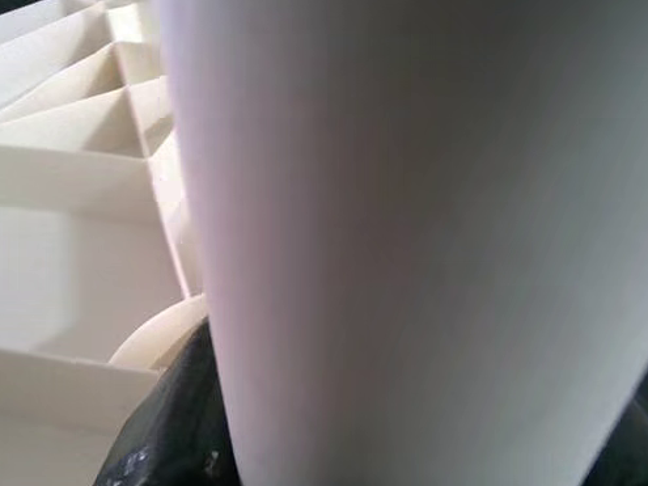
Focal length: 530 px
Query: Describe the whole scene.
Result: A large, smooth, pale object fills most of the view and blocks what is behind it. To the left is a cream-coloured structure divided by thin walls into compartments. Dark, shiny surfaces show at the lower edges of the photo.
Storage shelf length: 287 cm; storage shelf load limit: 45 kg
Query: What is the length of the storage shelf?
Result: The storage shelf is 287 cm long.
Query: How far do you reckon pixel x=602, y=288 is from the spot seen at x=432, y=252?
Result: Somewhere around 1.8 centimeters.
Query: Tell me the distance from the viewpoint to the spot seen at x=432, y=252.
Result: 5.1 centimeters or so.
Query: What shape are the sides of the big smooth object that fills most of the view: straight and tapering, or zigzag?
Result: Its sides are straight and taper toward the bottom of the photo.
Query: What is the depth value of pixel x=477, y=235?
Result: 5.0 centimeters or so.
